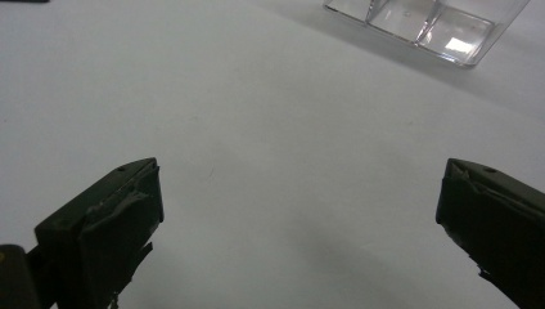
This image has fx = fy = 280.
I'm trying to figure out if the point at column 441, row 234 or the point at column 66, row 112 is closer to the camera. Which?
the point at column 441, row 234

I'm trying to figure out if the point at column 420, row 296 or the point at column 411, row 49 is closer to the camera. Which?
the point at column 420, row 296

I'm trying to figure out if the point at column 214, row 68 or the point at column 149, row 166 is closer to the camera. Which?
the point at column 149, row 166

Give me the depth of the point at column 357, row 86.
about 7.7 in

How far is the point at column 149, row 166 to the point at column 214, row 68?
about 5.8 in

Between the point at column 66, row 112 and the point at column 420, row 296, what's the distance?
about 9.9 in

